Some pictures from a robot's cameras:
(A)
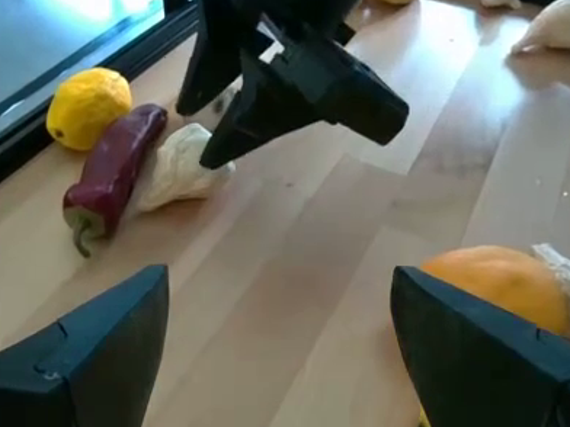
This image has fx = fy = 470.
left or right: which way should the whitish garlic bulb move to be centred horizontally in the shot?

left

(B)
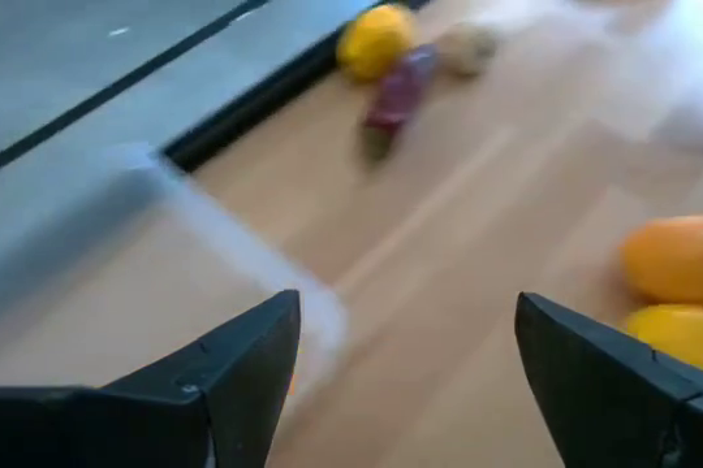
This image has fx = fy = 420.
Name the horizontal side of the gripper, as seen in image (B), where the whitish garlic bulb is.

right

